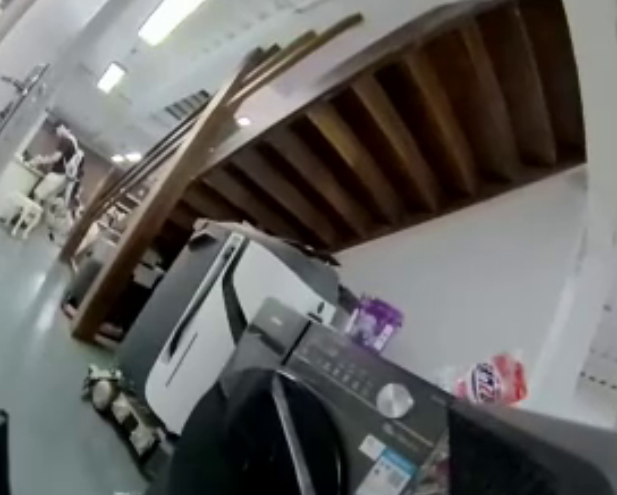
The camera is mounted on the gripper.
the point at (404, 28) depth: 146.1 centimeters
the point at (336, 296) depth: 149.7 centimeters
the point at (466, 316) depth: 201.2 centimeters
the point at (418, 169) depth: 208.5 centimeters
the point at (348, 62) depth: 162.2 centimeters
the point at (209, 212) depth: 239.6 centimeters
